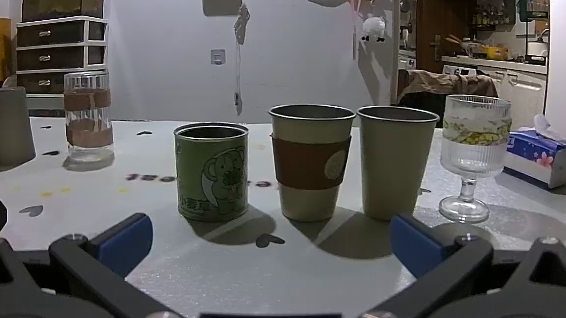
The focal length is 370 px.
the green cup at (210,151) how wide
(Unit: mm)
My estimate is 67 millimeters.
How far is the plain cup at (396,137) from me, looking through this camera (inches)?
About 12.5 inches from the camera.
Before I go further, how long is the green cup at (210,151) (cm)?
10.1 centimeters.
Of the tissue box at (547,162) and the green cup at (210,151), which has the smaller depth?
Going with the green cup.
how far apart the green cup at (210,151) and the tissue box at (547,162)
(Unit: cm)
About 41.9 centimeters.
